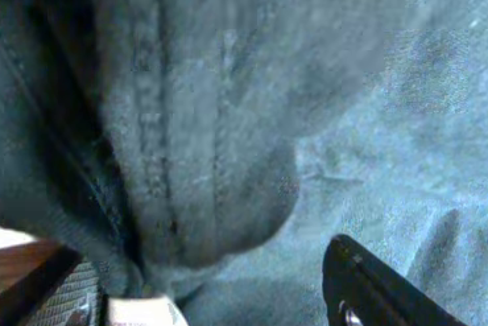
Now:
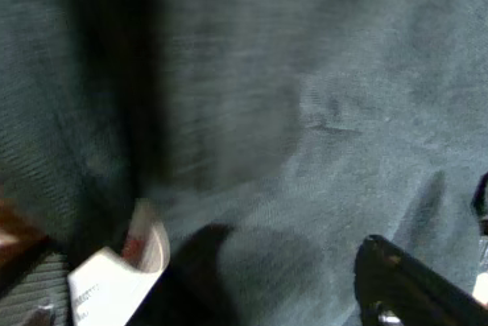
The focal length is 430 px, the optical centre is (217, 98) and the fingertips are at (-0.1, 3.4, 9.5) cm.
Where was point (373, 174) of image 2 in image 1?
[378, 221]
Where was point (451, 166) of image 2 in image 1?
[464, 207]
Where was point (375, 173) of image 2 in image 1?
[380, 220]
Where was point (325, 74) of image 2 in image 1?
[317, 133]
